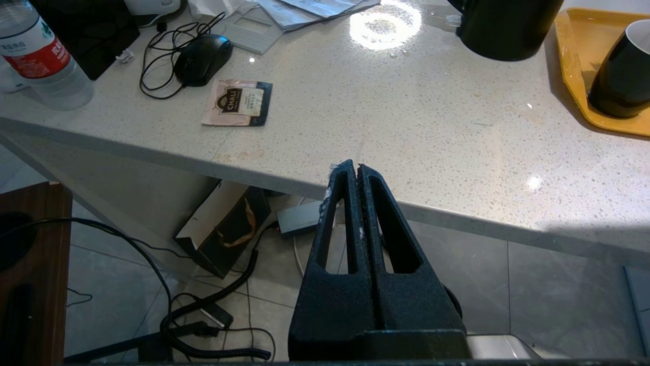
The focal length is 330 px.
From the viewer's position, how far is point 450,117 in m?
0.46

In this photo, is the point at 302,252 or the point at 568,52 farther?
the point at 302,252

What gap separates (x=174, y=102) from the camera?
1.576 ft

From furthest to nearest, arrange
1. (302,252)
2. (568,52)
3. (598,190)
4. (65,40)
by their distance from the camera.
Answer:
1. (302,252)
2. (568,52)
3. (65,40)
4. (598,190)

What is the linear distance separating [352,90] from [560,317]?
3.535 feet

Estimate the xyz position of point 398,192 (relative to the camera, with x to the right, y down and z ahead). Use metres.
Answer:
(0.085, 0.007, 0.394)

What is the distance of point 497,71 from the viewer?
0.52m

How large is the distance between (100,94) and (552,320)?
1.34 m

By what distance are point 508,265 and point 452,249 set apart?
192 mm

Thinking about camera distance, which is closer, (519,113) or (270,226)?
(519,113)

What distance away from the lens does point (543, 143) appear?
43.6cm

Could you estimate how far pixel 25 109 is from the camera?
1.578 feet

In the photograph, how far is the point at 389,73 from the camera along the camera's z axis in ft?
1.69

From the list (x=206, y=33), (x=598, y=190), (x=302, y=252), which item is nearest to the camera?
(x=598, y=190)

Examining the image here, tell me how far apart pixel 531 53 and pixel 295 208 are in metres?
0.93

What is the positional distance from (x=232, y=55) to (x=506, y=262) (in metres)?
1.11

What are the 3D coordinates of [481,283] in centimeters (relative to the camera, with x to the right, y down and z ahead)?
(52.9, 33.5, 113.1)

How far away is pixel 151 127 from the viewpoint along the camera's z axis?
45.4 cm

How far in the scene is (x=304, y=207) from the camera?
1.28m

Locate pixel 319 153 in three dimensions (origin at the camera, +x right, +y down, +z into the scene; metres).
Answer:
(-0.011, -0.043, 0.429)

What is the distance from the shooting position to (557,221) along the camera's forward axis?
0.37 meters

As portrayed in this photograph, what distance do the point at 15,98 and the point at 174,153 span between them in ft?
0.95

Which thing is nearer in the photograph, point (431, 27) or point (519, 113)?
point (519, 113)
